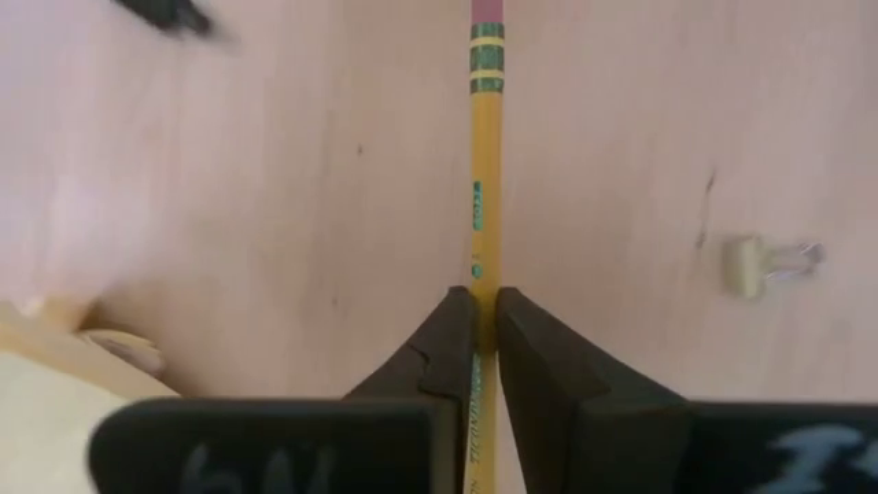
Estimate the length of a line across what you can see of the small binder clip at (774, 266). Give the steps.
True span ≈ 2.5 cm
Edge pixels: (720, 266), (816, 266)
Apparent span = 816 − 720 = 96 px
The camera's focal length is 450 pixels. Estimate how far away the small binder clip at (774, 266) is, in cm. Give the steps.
Distance from the camera = focal length × true span / apparent span = 450 × 2.5 / 96 = 11.7 cm
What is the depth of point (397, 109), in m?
0.131
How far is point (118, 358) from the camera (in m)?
0.134
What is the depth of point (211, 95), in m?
0.137
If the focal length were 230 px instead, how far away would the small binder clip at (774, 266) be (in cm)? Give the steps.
Distance from the camera = focal length × true span / apparent span = 230 × 2.5 / 96 = 6.0 cm
